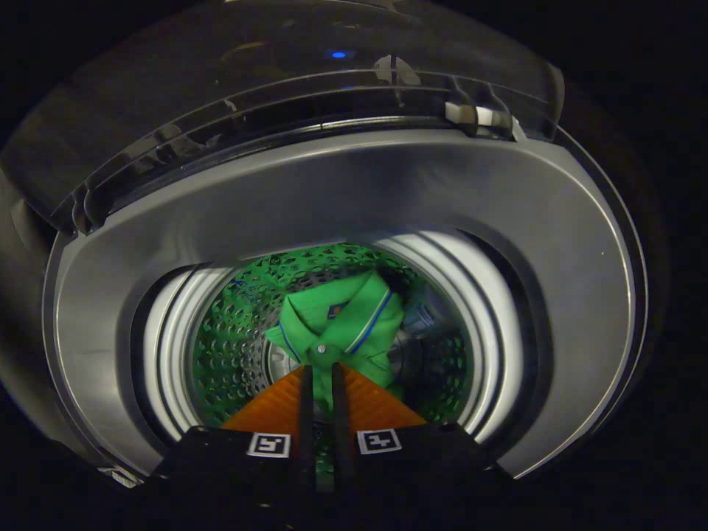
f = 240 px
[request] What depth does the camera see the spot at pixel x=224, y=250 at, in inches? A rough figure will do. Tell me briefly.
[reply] About 4 in from the camera.
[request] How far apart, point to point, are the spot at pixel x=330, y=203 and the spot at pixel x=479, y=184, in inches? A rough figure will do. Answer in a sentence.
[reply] It's about 3 in.
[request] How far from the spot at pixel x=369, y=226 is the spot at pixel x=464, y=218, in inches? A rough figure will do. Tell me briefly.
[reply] Close to 2 in.
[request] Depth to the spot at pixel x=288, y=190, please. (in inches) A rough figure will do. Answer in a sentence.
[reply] It's 3 in away.
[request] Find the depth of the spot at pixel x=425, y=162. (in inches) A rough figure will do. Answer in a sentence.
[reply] The camera is 3 in from the spot at pixel x=425, y=162.
